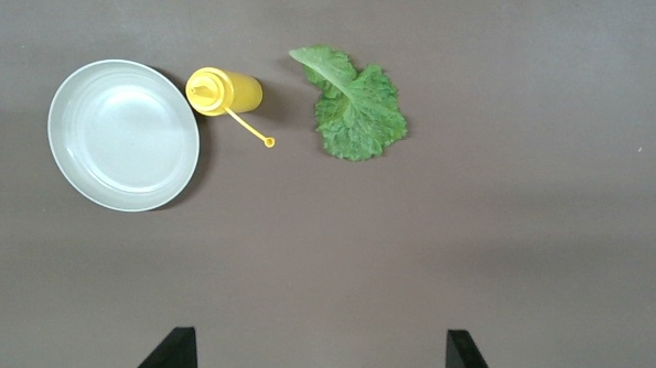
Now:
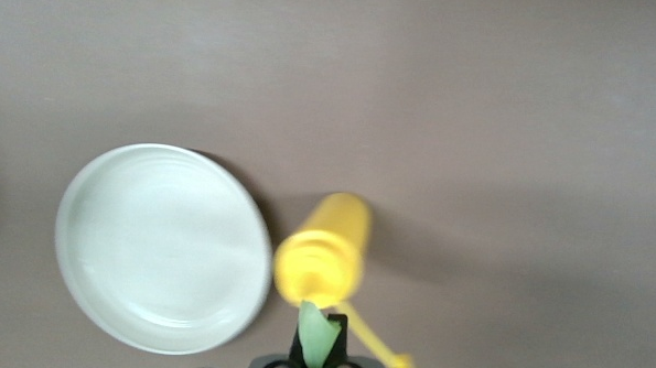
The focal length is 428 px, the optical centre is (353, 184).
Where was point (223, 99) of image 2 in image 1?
[150, 25]
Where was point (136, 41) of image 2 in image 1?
out of view
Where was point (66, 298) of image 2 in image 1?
[60, 189]
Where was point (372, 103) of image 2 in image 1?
[250, 13]
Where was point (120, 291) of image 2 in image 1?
[99, 175]
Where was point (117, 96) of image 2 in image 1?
[75, 34]
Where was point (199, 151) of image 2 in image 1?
[140, 62]
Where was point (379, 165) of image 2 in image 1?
[263, 55]
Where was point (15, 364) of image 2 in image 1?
[30, 247]
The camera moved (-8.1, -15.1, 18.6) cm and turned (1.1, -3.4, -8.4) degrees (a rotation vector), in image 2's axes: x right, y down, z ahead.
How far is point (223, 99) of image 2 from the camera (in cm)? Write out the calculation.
In image 1: (150, 25)
Lens distortion: small
Without the rotation = (150, 25) rotated by (-1.1, 3.4, 8.4) degrees = (205, 13)
Disparity in y = 13 − 99 = -86 px
Pixels from centre = 13 − 184 = -171 px
Depth = (focal length × move down − pixels from centre × move ahead) ÷ disparity = (428 × (-15.1) − (-171) × 18.6) ÷ (-86) = (-6462.8 − (-3180.6)) ÷ (-86) = -3282.2 ÷ (-86) = 38.2 cm
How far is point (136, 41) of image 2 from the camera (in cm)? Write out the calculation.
In image 1: out of view, so can't triangulate
Estimated depth ≈ 37.3 cm
